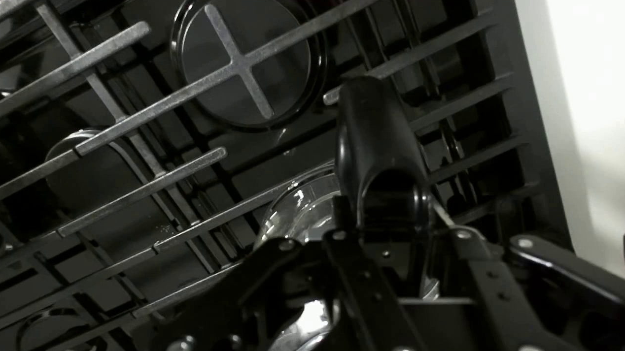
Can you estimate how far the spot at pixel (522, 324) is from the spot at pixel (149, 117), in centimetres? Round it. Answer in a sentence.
Measured point to point, the spot at pixel (149, 117) and the spot at pixel (522, 324) are 27 centimetres apart.
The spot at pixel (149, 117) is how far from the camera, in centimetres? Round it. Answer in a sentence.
Seen from the camera, the spot at pixel (149, 117) lies at a depth of 27 centimetres.
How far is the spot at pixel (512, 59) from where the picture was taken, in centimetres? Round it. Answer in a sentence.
The depth at the spot at pixel (512, 59) is 28 centimetres.
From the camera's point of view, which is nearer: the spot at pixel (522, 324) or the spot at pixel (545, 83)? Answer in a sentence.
Of the spot at pixel (522, 324) and the spot at pixel (545, 83), the one in front from the camera's view is the spot at pixel (522, 324).
